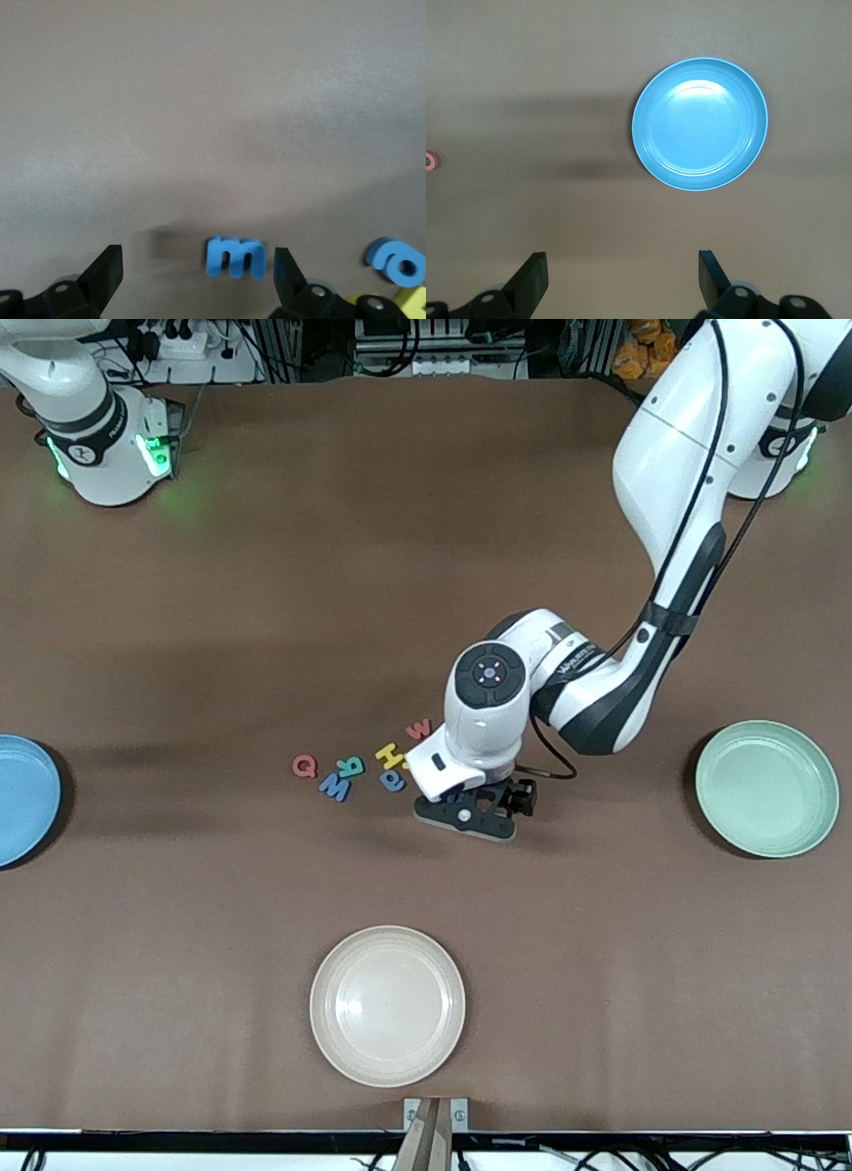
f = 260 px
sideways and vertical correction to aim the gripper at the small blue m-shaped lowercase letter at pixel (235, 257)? Right by 23 millimeters, then up by 3 millimeters.
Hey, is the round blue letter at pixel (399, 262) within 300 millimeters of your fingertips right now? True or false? True.
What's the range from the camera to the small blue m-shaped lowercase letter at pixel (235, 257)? 160 millimeters.
